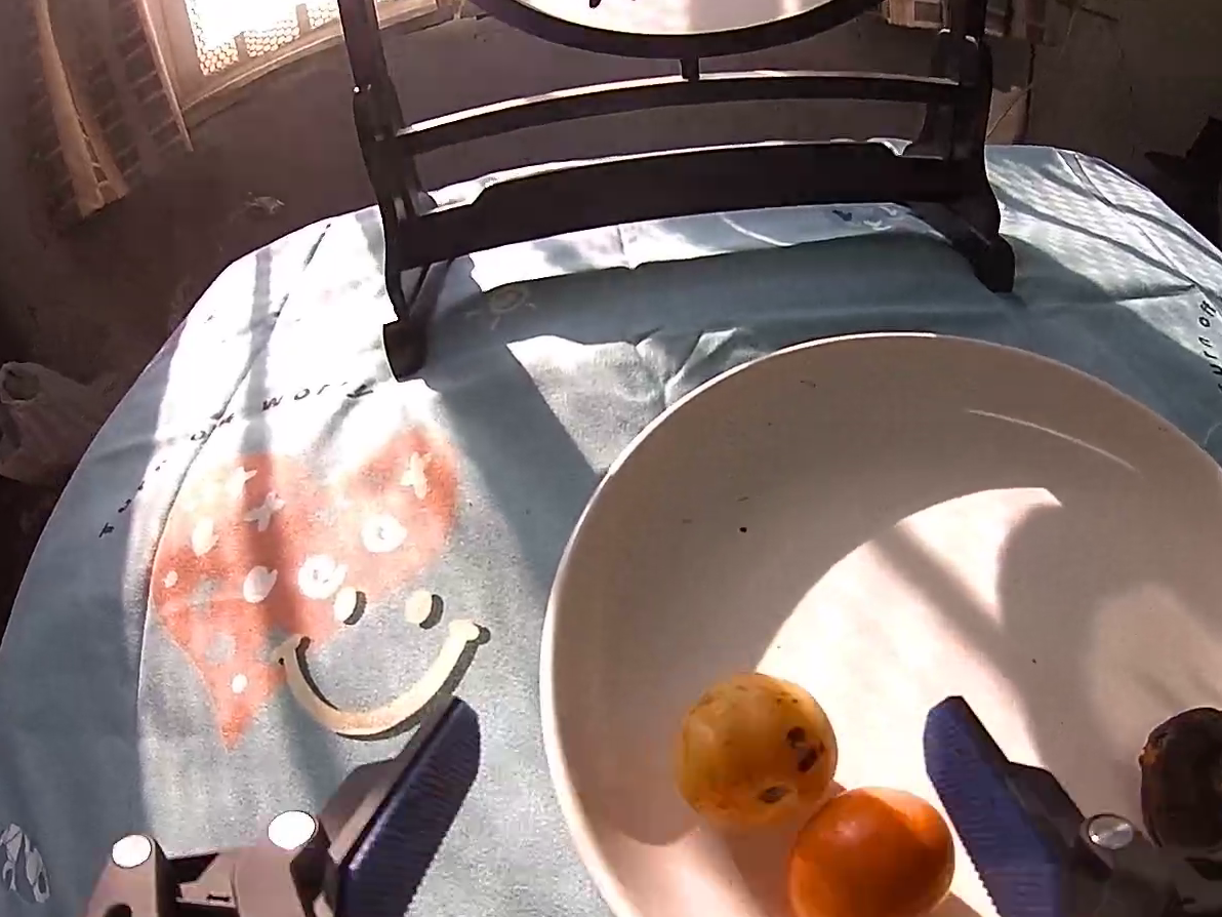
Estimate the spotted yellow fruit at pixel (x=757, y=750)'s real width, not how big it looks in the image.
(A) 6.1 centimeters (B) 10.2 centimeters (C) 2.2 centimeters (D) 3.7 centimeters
D

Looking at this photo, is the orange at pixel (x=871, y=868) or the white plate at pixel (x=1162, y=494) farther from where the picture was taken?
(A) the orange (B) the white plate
B

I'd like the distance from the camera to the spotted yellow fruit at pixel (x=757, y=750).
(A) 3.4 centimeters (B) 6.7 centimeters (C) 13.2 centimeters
C

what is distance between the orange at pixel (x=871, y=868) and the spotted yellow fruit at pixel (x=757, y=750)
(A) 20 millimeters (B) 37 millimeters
B

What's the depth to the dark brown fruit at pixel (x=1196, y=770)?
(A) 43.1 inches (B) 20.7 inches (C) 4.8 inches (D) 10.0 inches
C

